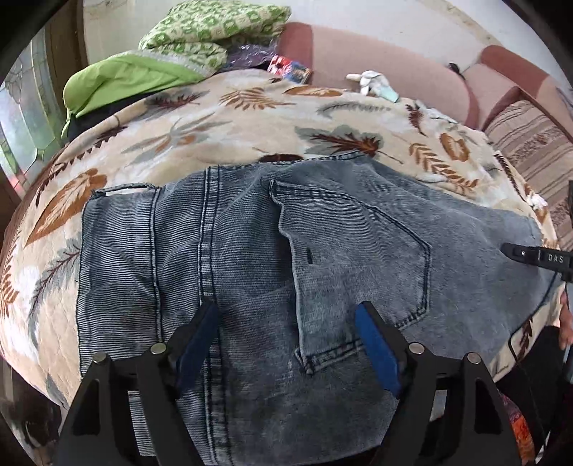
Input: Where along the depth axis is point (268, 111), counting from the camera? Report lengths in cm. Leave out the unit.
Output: 32.0
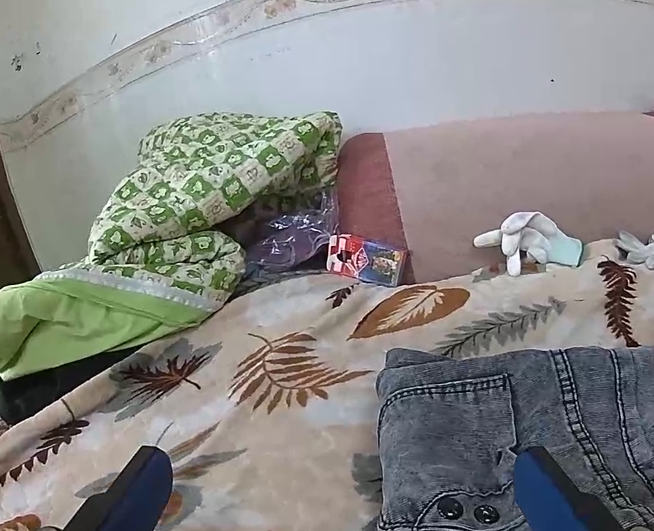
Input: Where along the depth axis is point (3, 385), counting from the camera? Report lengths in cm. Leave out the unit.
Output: 43.2
